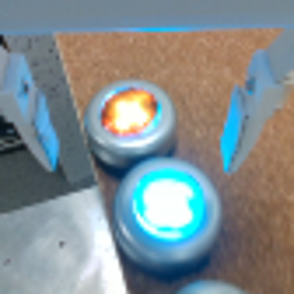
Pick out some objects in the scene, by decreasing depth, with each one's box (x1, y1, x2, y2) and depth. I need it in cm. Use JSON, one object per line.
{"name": "round silver canister", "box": [84, 80, 175, 168], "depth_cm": 25.6}
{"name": "round silver canister", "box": [112, 158, 220, 273], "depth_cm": 21.4}

